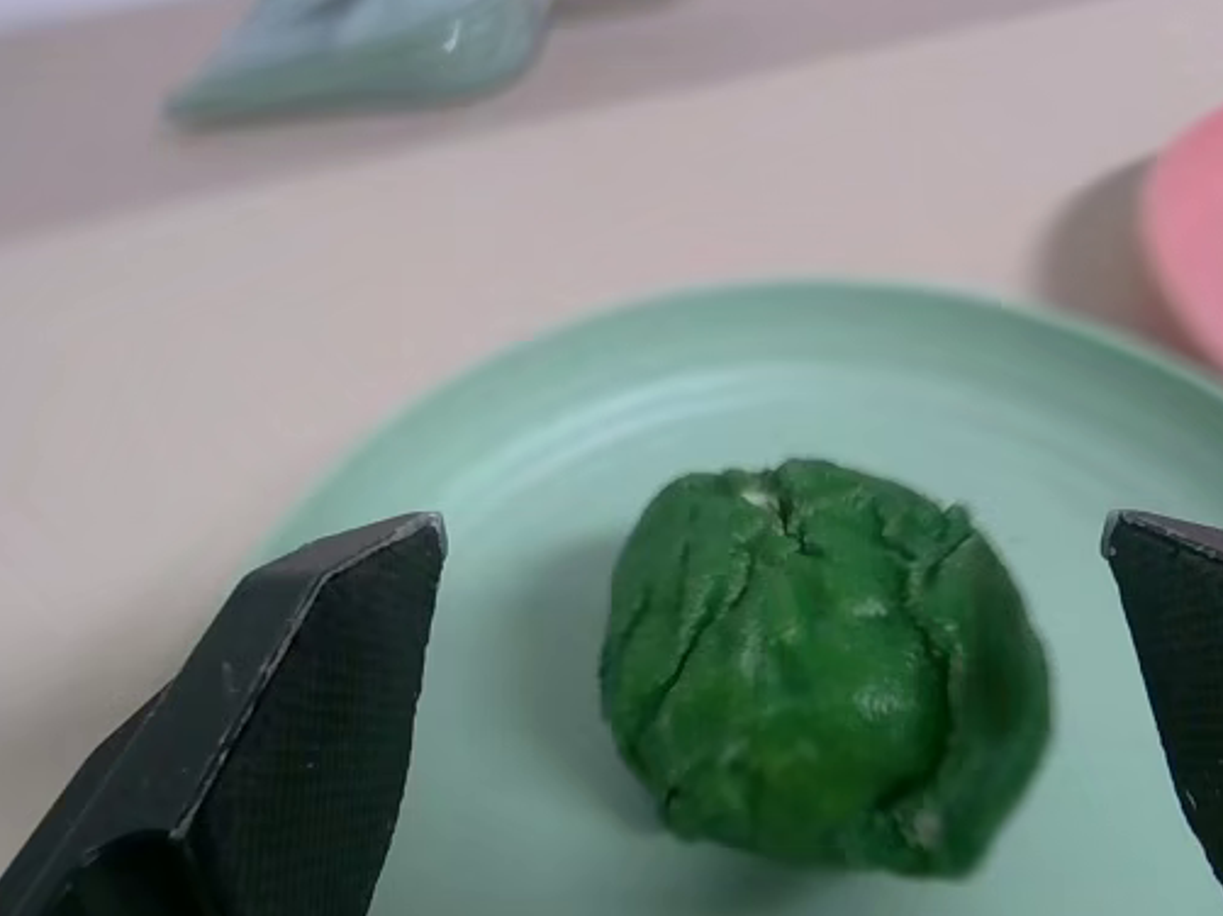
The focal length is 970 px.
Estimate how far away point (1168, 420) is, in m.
0.18
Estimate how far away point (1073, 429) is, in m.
0.19
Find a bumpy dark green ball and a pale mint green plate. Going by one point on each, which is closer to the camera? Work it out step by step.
Bumpy dark green ball: at (822, 666), depth ≈ 11.3 cm
Pale mint green plate: at (520, 432), depth ≈ 19.4 cm
Compare the depths: 11.3 < 19.4
Answer: bumpy dark green ball
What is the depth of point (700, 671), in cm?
11.8
